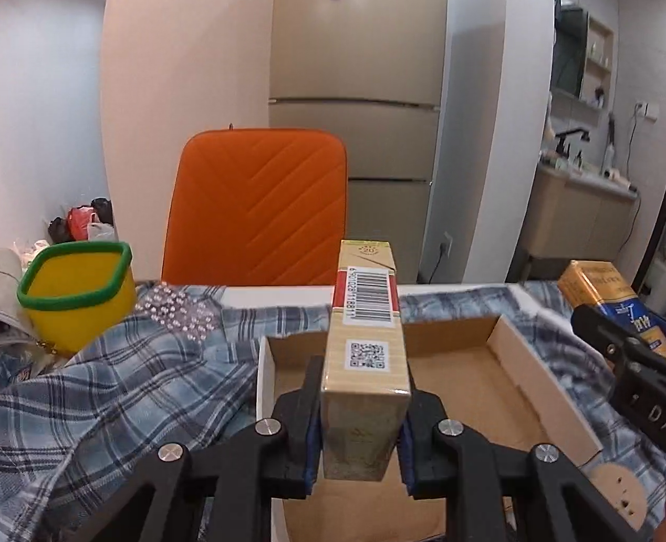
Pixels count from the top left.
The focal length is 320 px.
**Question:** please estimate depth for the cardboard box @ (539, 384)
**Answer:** 0.232 m

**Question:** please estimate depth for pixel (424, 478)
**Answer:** 0.061 m

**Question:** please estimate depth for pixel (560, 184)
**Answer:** 1.050 m

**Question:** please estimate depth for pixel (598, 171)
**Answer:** 1.364 m

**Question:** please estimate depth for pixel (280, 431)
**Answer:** 0.073 m

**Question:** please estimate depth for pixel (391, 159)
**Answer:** 0.929 m

